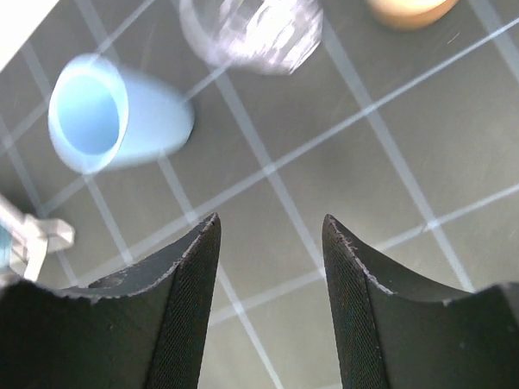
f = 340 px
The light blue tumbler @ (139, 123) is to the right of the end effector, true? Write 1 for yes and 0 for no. 0
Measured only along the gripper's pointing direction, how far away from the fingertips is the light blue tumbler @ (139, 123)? 120 mm
